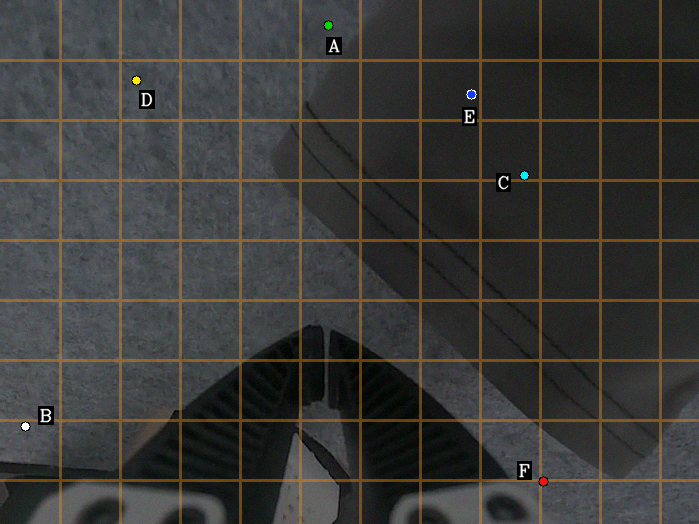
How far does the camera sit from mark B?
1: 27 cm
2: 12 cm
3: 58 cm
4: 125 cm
1
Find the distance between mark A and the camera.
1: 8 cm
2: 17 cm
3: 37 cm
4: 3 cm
2
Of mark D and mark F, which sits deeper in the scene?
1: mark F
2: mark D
1
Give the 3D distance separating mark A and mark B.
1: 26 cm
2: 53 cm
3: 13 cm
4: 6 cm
1
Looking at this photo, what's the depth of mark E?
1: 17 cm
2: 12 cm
1
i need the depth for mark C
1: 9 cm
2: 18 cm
2
